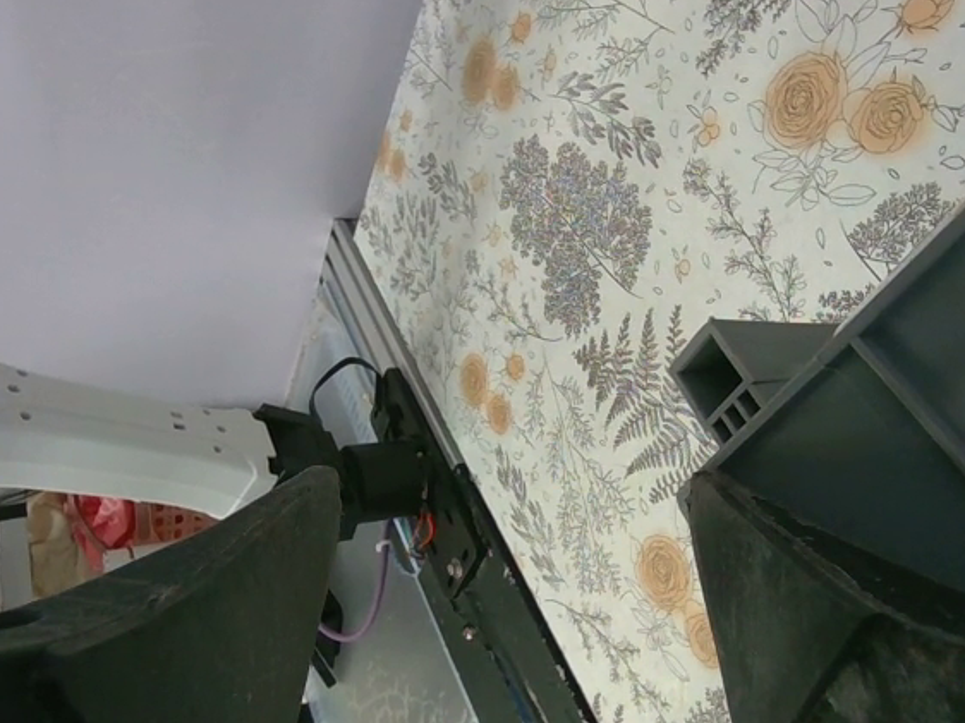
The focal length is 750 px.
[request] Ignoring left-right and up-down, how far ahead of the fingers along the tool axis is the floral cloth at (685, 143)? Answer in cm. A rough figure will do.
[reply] 25cm.
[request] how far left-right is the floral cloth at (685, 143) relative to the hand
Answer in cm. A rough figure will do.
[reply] Right by 8cm.
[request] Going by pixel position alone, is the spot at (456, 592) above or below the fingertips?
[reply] Below.
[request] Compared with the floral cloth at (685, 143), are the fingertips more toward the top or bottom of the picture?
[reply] Bottom.
